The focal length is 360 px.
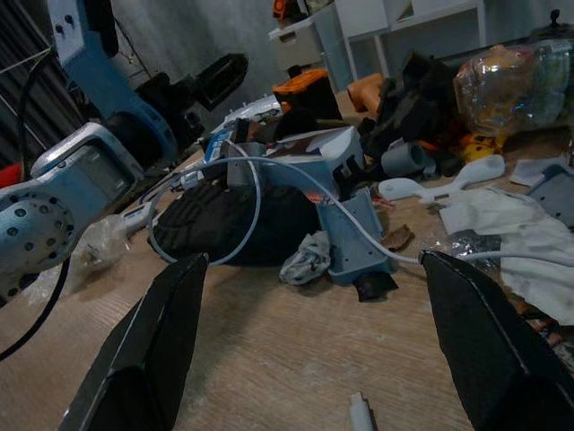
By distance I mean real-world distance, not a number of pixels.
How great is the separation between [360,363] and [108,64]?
277 mm

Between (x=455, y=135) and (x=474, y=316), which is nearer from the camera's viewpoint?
(x=474, y=316)

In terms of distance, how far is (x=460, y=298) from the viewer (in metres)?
0.084

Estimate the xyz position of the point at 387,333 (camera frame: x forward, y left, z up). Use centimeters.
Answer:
(23.8, -6.7, -8.0)

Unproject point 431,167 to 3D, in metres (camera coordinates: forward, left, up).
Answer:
(0.359, -0.144, 0.044)

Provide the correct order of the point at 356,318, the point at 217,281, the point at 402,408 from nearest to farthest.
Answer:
the point at 402,408 → the point at 356,318 → the point at 217,281

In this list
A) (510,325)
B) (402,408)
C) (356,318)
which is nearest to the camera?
(510,325)

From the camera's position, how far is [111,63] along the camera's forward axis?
275mm

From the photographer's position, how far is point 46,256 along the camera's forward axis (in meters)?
0.250

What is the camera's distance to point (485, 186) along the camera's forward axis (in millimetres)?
313

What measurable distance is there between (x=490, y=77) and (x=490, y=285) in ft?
0.971

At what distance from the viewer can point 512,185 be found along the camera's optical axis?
0.302 m

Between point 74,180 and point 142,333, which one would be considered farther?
point 74,180

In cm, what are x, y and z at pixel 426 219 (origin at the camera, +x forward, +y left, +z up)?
(31.5, -12.1, -0.7)

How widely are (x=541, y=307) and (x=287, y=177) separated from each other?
0.261m

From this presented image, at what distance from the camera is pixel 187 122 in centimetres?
32.2

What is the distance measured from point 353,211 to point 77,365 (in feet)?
1.004

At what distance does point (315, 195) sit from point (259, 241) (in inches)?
3.17

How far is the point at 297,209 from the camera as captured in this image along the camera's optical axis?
0.339 meters

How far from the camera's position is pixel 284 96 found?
0.539 meters

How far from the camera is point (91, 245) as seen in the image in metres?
0.522

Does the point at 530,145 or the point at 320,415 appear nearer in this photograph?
the point at 320,415

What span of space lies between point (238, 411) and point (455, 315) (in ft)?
0.637
